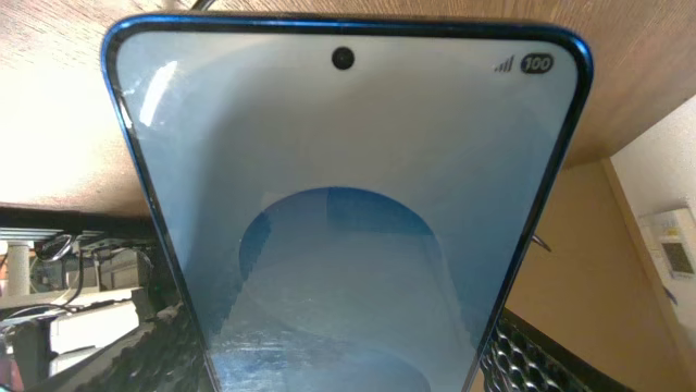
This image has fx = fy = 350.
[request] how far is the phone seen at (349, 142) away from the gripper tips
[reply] 0.054 m.
